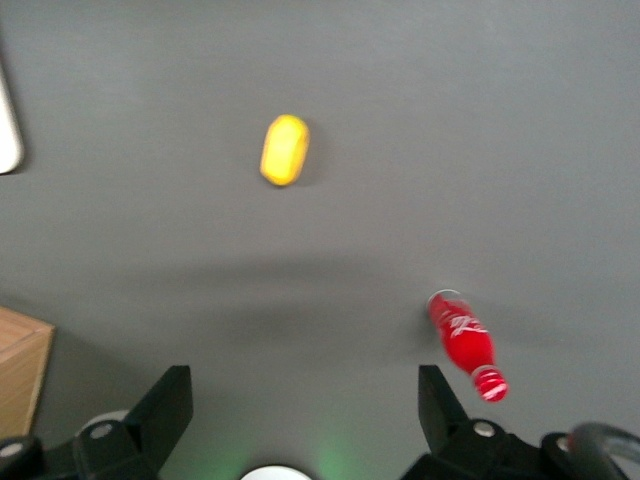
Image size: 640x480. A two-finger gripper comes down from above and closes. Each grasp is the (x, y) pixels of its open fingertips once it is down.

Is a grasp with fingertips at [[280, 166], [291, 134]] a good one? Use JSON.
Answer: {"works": false, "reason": "too_narrow"}

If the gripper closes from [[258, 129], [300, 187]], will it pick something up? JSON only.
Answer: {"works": true}

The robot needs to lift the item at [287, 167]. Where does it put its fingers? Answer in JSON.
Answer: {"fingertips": [[261, 145], [312, 154]]}

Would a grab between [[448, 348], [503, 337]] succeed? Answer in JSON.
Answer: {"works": false, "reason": "misses"}

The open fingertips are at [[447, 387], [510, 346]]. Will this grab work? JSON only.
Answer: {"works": true}

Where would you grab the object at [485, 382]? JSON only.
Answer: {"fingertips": [[461, 399], [503, 341]]}

